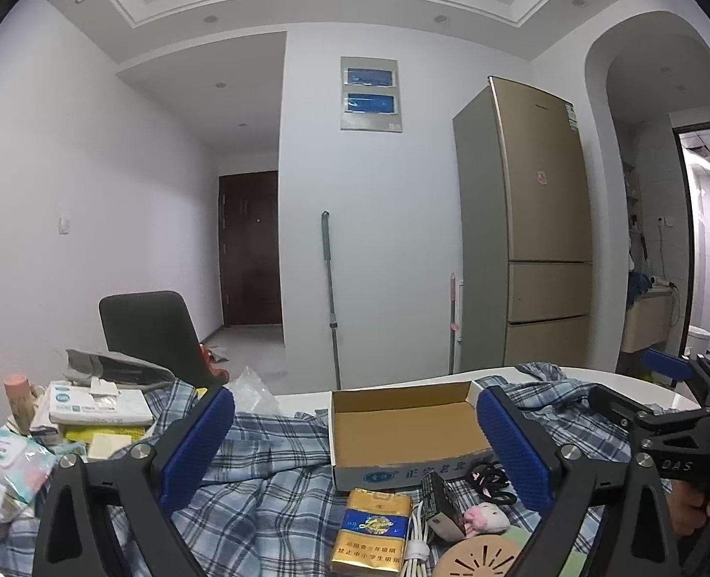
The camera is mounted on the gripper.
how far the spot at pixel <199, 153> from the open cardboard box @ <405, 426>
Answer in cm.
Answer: 380.0
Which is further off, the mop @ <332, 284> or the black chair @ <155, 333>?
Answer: mop
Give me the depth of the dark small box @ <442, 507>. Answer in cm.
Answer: 19.3
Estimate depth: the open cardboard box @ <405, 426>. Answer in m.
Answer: 0.402
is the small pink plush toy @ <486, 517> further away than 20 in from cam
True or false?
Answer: False
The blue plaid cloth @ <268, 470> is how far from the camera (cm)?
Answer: 28.5
